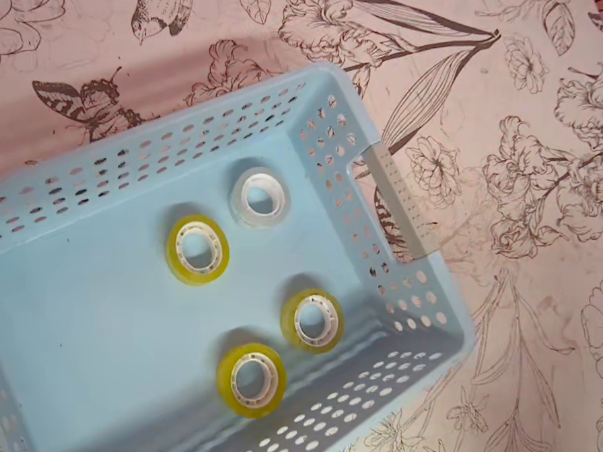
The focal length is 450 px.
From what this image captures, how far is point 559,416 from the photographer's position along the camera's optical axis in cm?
42.3

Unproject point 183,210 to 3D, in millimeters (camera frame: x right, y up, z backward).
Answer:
(-93, 10, -339)

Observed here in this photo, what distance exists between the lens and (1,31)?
324 millimetres

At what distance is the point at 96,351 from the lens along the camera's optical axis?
0.951 ft

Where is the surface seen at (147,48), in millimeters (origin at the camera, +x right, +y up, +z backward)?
(-128, 135, -365)

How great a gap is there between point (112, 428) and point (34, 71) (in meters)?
0.252

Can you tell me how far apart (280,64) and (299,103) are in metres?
0.077

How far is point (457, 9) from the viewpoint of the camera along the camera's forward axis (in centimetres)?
50.2

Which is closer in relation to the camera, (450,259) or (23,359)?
(23,359)

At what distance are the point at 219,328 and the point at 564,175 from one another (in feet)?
1.251

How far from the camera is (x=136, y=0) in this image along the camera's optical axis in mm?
372

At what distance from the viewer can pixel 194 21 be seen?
38.7cm

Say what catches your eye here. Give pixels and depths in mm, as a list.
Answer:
- storage box [69, 312]: 290 mm

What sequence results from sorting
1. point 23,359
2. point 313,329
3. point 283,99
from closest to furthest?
point 23,359 → point 283,99 → point 313,329

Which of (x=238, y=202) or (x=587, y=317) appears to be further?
(x=587, y=317)

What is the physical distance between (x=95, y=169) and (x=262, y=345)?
15.9cm

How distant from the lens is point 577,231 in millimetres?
486

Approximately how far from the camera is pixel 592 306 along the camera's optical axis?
469 millimetres
